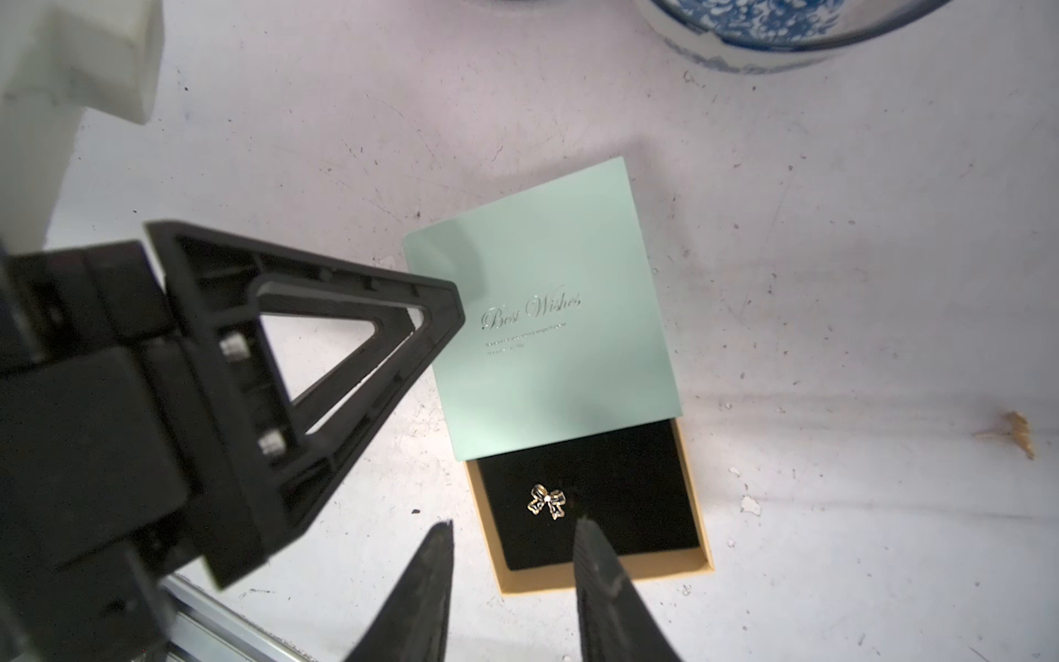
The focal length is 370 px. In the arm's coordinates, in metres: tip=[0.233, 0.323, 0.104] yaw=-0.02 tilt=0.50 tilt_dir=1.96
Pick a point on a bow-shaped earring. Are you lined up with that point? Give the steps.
Bow-shaped earring: at (553, 497)
Where the gripper would land: (556, 445)
Error right in the picture ≈ -0.003 m
Error up in the picture ≈ -0.024 m
Picture right, in the arm's axes = (cos(yaw), sin(yaw)) = (cos(-0.02), sin(-0.02)) = (1.000, -0.020)
Picture up, in the arm's axes = (-sin(yaw), cos(yaw)) = (0.020, 1.000)
Move = error right × picture right + error up × picture up = -0.003 × (1.000, -0.020) + (-0.024) × (0.020, 1.000) = (-0.003, -0.024) m
Goal = tip + move = (0.233, 0.323) + (-0.003, -0.024) = (0.230, 0.299) m
Distance to move = √((-0.003)² + (-0.024)²) = 0.024 m
Lined up (within 0.02 m)? 0.024 ≥ 0.02, so no
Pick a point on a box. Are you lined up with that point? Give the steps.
Box: at (656, 564)
Where the gripper would land: (556, 445)
Error right in the picture ≈ 0.044 m
Error up in the picture ≈ -0.045 m
Picture right, in the arm's axes = (cos(yaw), sin(yaw)) = (cos(-0.02), sin(-0.02)) = (1.000, -0.020)
Picture up, in the arm's axes = (-sin(yaw), cos(yaw)) = (0.020, 1.000)
Move = error right × picture right + error up × picture up = 0.044 × (1.000, -0.020) + (-0.045) × (0.020, 1.000) = (0.043, -0.046) m
Goal = tip + move = (0.233, 0.323) + (0.043, -0.046) = (0.276, 0.277) m
Distance to move = √(0.043² + (-0.046)²) = 0.063 m
Lined up (within 0.02 m)? 0.063 ≥ 0.02, so no
